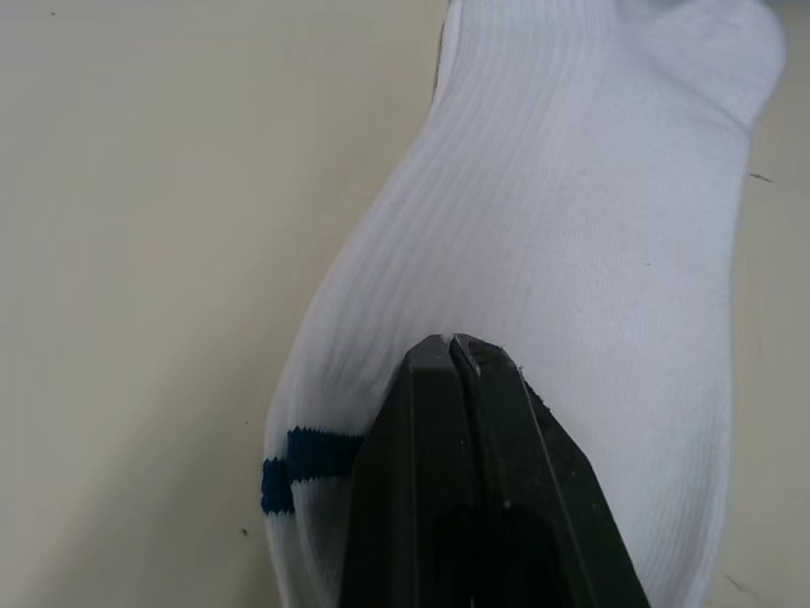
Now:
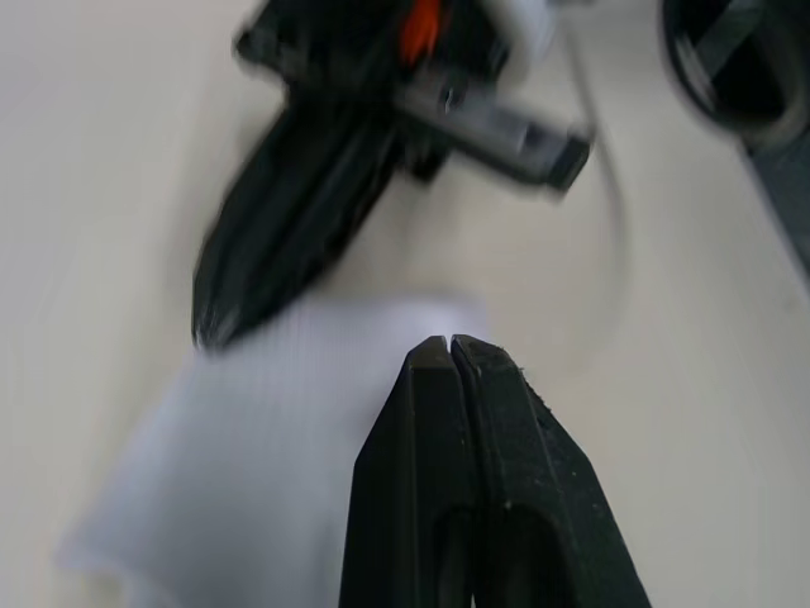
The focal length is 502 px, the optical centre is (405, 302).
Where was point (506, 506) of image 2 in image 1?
on the gripper
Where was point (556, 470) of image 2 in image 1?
on the gripper
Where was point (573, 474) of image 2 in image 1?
on the gripper
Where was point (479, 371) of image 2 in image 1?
on the gripper
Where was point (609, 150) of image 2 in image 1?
out of view
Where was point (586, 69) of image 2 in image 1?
out of view
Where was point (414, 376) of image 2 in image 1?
on the gripper
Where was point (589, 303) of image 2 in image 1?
out of view
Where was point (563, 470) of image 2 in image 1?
on the gripper
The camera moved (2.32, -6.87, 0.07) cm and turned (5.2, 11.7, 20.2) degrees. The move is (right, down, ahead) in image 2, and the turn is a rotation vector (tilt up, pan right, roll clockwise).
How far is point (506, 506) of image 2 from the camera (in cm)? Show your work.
Same point in image 1: it moves with the camera, so can't triangulate
Depth by eye ~ 5.5 cm
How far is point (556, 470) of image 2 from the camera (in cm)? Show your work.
Same point in image 1: it moves with the camera, so can't triangulate
Depth by eye ~ 6.2 cm
